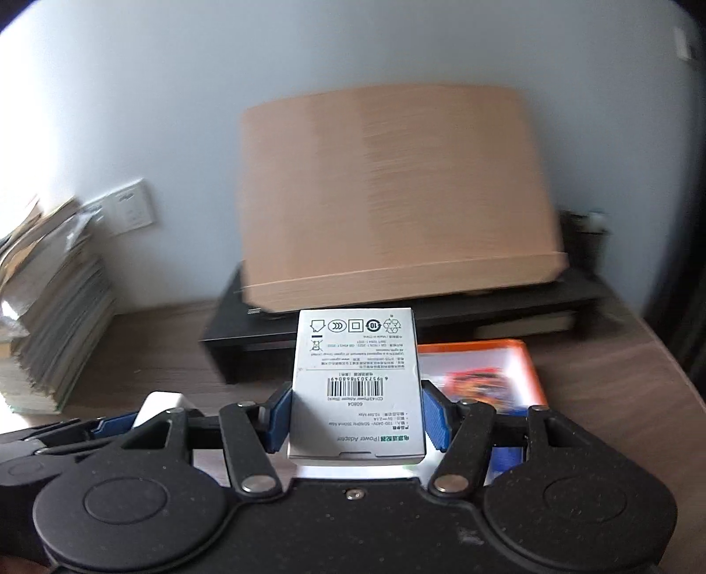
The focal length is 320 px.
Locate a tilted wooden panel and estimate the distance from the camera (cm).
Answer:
(397, 190), 35.4 cm

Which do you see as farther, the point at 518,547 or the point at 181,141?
the point at 181,141

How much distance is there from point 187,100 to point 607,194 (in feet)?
2.374

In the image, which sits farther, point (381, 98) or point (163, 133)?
point (163, 133)

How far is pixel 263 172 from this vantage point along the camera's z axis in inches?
14.18

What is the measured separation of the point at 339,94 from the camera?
350 mm

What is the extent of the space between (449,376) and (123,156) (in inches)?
23.06

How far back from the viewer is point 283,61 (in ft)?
1.142

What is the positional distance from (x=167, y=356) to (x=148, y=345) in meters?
0.066

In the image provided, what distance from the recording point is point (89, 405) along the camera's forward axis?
36.6cm

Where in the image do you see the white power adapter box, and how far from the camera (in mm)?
[356,384], 128 mm

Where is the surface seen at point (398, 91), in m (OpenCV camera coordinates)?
(0.054, -0.274, 0.347)

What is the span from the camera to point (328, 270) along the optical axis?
0.362m

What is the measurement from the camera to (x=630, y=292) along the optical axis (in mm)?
572

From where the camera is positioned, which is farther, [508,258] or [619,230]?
[619,230]

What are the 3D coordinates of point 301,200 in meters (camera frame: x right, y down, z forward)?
(-0.061, -0.125, 0.360)

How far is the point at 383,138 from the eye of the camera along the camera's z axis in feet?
1.153

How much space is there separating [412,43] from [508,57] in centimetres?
14.5

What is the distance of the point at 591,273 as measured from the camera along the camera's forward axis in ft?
1.499
